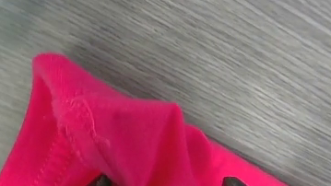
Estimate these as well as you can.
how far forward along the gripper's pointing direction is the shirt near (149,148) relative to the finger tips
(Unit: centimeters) 2.1 cm
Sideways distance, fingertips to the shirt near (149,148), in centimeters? 0.9 cm left
